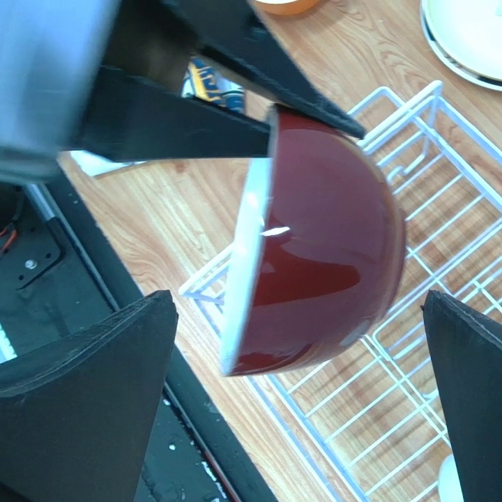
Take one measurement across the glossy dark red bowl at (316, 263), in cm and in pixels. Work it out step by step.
Physical size ≈ 8.9 cm
Edges: (297, 367), (340, 133)
Size in the image = sqrt((340 - 297)^2 + (367 - 133)^2) = 238 px
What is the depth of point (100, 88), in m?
0.112
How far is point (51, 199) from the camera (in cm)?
53.4
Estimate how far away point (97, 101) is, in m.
0.113
